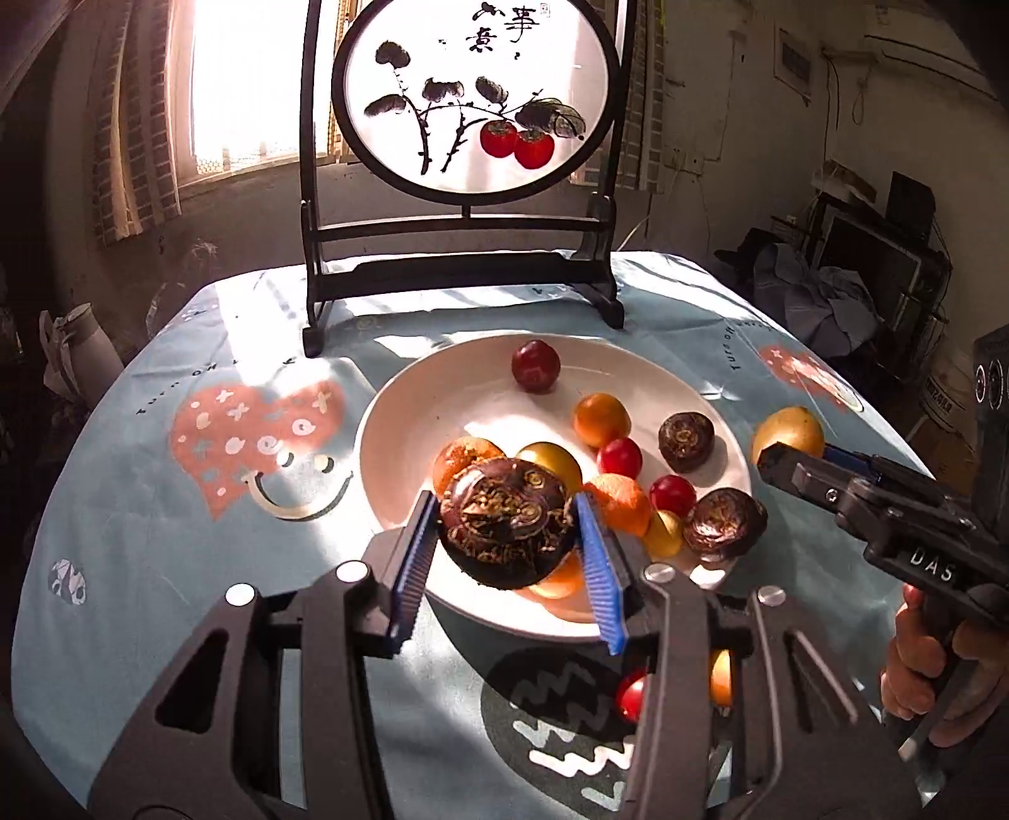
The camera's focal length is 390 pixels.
Side to side, the width of the dark wrinkled fruit seen at (506, 525) is about 1.5 inches.
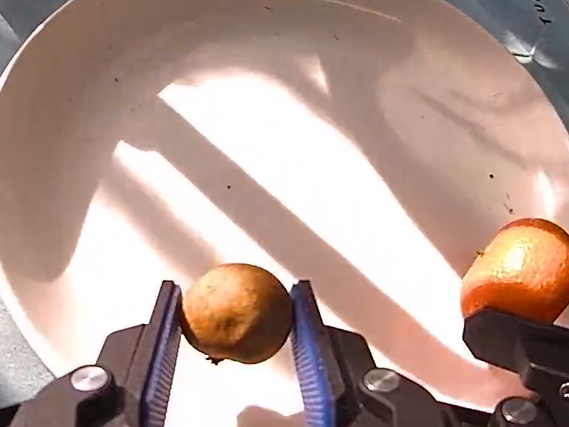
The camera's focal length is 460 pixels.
Side to side, the width of the dull greenish-brown round fruit seen at (239, 310) is about 1.1 inches.
